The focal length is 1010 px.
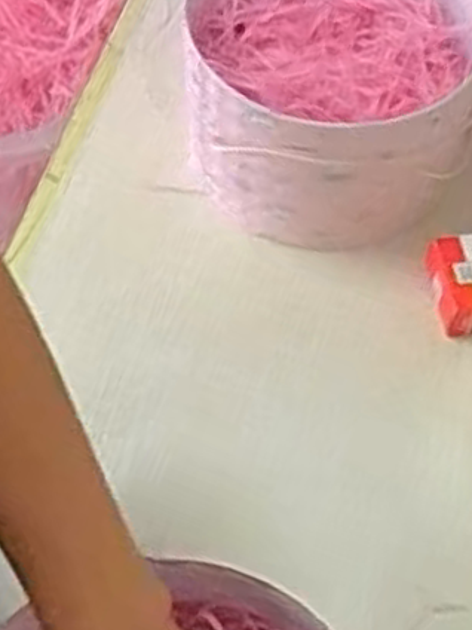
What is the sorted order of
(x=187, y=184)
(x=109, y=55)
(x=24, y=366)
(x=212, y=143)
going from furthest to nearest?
1. (x=109, y=55)
2. (x=187, y=184)
3. (x=212, y=143)
4. (x=24, y=366)

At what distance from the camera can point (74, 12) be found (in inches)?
41.38

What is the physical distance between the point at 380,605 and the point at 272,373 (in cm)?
17.4

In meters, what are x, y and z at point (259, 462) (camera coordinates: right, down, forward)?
(0.016, 0.098, 0.697)

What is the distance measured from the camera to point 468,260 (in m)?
0.722

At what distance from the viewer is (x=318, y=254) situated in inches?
30.77

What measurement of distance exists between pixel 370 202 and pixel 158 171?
185 mm

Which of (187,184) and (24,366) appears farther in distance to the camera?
(187,184)

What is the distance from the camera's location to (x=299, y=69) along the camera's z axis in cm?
75.3

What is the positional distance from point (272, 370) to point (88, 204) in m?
0.201

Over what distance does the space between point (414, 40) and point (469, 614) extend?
418mm

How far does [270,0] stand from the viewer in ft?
2.578

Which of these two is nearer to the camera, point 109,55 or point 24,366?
point 24,366

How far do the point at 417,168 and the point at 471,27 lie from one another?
0.133 m

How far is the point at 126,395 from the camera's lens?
2.324ft

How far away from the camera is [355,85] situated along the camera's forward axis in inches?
29.97

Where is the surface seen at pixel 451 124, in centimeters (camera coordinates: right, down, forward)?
(15.0, -13.2, 68.2)

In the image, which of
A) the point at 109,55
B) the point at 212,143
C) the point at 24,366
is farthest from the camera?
the point at 109,55

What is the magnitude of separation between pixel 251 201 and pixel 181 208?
7.5 cm

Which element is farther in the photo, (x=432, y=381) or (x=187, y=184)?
(x=187, y=184)

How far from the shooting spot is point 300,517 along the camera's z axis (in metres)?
0.676

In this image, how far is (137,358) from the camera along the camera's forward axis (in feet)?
2.384

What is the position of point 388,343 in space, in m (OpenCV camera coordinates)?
(0.113, 0.021, 0.748)
